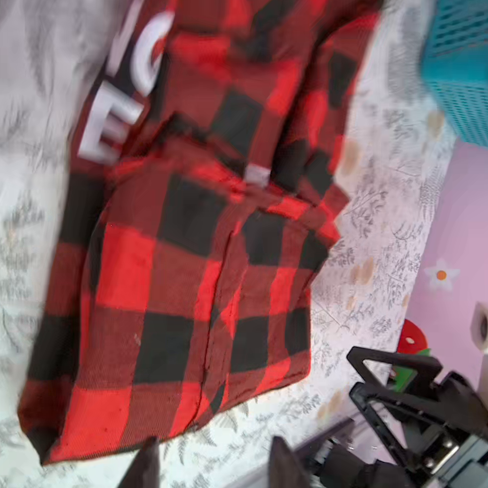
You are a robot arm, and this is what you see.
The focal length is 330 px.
Q1. how far to the cloth seen at [248, 29] from the fingertips
In cm, please.
A1. 23.1 cm

